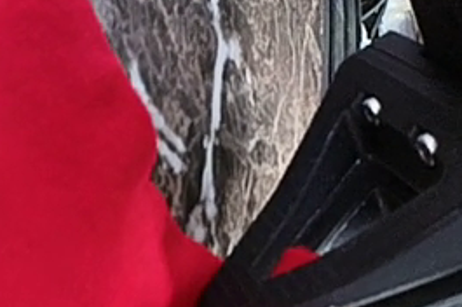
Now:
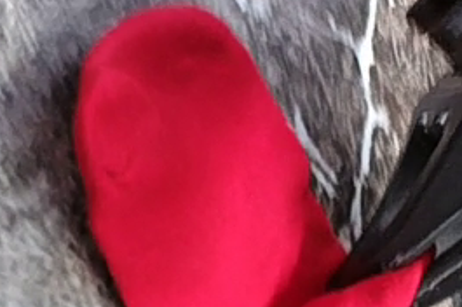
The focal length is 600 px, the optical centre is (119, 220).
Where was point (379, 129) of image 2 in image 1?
[229, 63]
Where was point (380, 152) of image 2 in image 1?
[232, 93]
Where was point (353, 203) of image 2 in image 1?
[203, 172]
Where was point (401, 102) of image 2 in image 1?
[252, 20]
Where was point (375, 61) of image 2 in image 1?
out of view
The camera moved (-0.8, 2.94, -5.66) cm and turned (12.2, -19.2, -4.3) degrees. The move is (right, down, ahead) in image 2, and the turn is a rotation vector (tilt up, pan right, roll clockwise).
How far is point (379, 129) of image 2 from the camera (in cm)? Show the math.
Match in image 1: (229, 63)
Lens distortion: too large to triangulate
Depth ≈ 22.2 cm
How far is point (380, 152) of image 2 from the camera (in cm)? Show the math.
Match in image 1: (232, 93)
Lens distortion: too large to triangulate
Depth ≈ 22.0 cm
